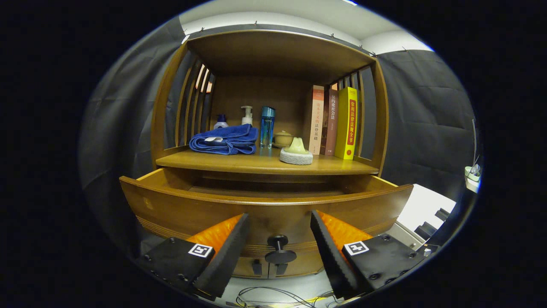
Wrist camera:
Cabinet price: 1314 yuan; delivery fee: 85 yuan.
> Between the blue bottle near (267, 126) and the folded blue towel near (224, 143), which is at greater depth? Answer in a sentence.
Seen from the camera, of the blue bottle near (267, 126) and the folded blue towel near (224, 143) the further one is the blue bottle.
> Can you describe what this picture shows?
A wide-angle view shows a wooden cabinet with a blue cloth, bottles and upright books on its shelf, an open drawer below, and two gripper fingers in front.
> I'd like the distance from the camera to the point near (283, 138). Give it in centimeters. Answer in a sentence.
Seen from the camera, the point near (283, 138) lies at a depth of 53.1 cm.
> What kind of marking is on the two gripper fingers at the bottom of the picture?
Each one has a square black-and-white marker on it.
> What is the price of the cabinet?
The cabinet's price is 1314 yuan.
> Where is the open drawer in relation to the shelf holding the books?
The open drawer is directly under the shelf that holds the books.
